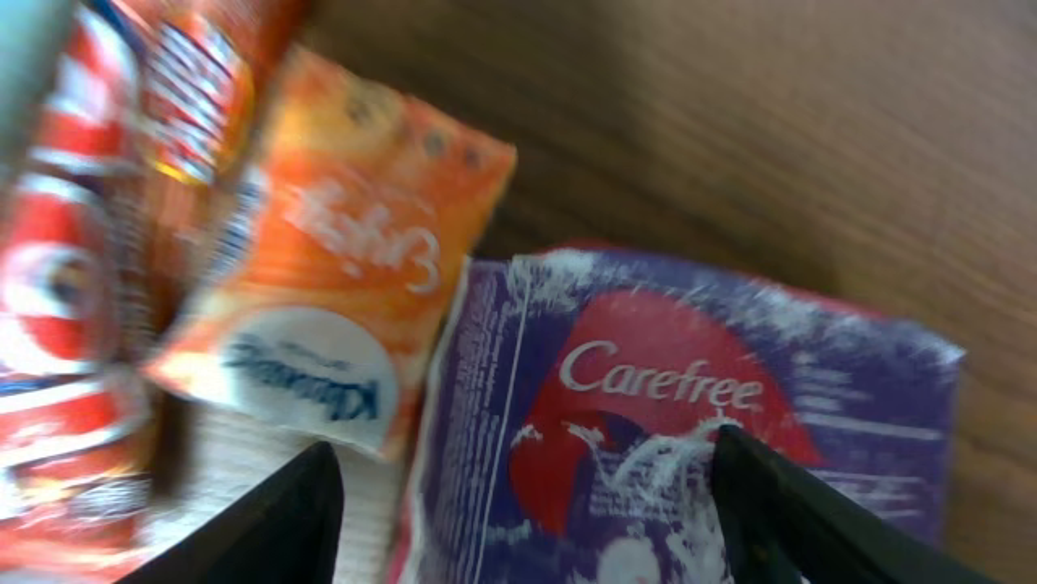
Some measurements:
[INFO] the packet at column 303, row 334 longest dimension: 0.070 metres
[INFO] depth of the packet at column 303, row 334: 0.097 metres
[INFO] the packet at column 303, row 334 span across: 0.042 metres
